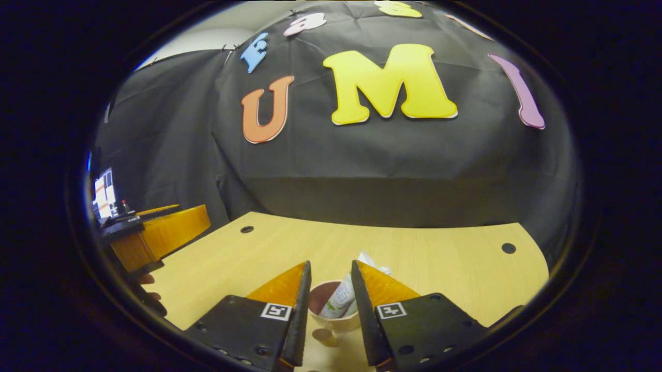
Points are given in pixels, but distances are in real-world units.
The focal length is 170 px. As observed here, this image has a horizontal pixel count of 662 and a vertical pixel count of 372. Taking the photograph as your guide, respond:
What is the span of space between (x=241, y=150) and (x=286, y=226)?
0.413 m

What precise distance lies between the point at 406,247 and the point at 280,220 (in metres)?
0.416

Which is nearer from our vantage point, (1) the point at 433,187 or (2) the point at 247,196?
(1) the point at 433,187

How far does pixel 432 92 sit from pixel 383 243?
0.455m

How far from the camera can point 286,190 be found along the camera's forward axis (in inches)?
21.09

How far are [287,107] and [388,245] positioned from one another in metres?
0.558

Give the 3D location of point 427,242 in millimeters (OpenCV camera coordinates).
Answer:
(231, 142, 339)

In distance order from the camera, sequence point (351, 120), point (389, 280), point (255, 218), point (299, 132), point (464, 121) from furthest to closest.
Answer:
point (255, 218)
point (299, 132)
point (351, 120)
point (464, 121)
point (389, 280)

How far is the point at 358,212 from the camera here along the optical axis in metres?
0.460

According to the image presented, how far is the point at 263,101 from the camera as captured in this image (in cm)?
51.8

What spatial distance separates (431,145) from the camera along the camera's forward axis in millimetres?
338

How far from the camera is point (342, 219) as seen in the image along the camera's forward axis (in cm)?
48.7

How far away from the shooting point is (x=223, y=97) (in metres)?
0.631

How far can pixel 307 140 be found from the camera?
0.472 metres

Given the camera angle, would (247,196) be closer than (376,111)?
No

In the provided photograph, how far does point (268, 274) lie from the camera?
298mm

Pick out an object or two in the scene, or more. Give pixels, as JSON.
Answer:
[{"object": "white toothpaste tube", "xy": [341, 301]}]

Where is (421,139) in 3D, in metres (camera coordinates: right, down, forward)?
(0.217, -0.141, 0.345)
